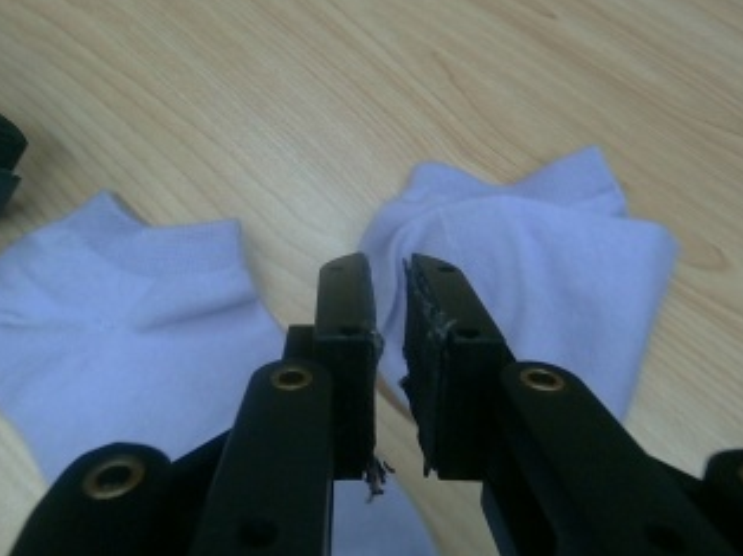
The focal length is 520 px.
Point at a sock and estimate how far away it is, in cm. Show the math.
Position in the image: (566, 266)
Edge pixels: (360, 247), (662, 289)
Apparent size = sqrt((662 - 360)^2 + (289 - 247)^2) = 305 px
Physical size ≈ 10.1 cm
Distance from the camera = focal length * physical size / apparent size = 520 * 10.1 / 305 = 17.2 cm
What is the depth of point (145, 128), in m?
0.202
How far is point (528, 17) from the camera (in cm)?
23.3
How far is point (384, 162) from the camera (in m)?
0.198
